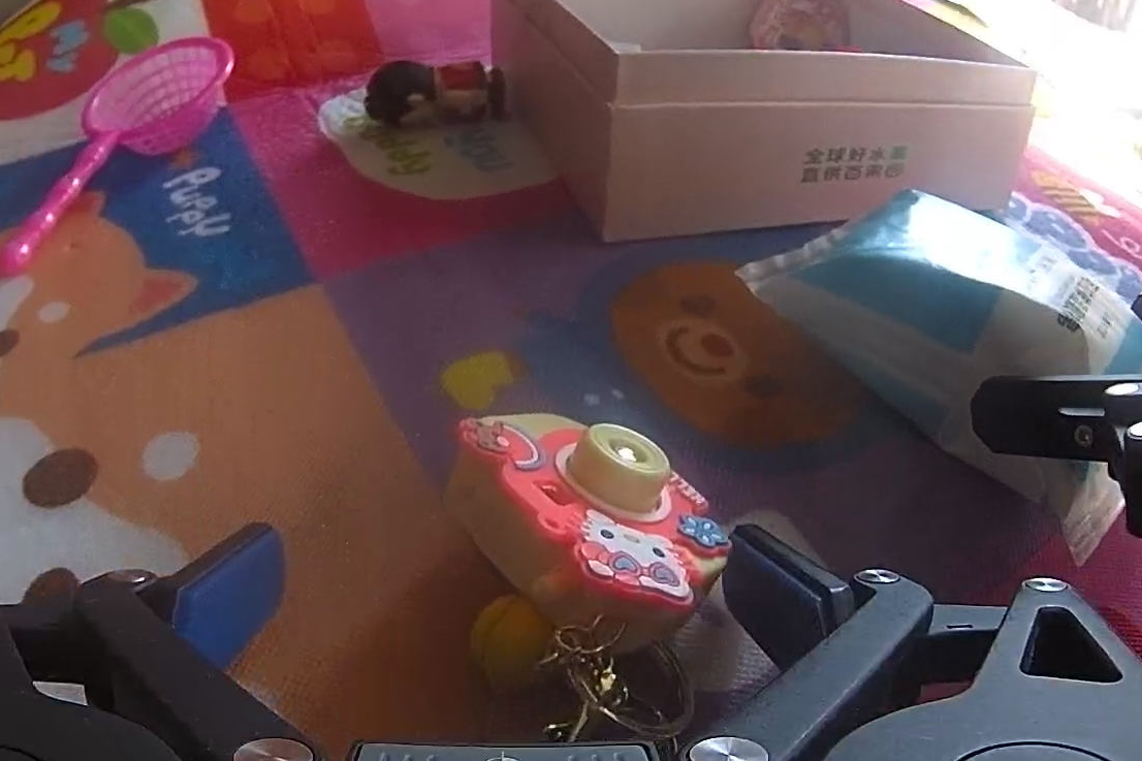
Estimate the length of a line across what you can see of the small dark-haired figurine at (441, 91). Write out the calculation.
Actual size: about 6.2 cm
Edge pixels: (365, 94), (502, 89)
Apparent size = sqrt((502 - 365)^2 + (94 - 89)^2) = 137 px
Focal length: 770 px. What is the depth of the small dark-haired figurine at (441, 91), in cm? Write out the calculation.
Distance from the camera = focal length * actual size / apparent size = 770 * 6.2 / 137 = 34.8 cm
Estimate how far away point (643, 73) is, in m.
0.22
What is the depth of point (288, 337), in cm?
22.4
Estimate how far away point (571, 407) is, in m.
0.20
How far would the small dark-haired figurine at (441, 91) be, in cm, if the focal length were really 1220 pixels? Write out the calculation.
Distance from the camera = focal length * actual size / apparent size = 1220 * 6.2 / 137 = 55.2 cm
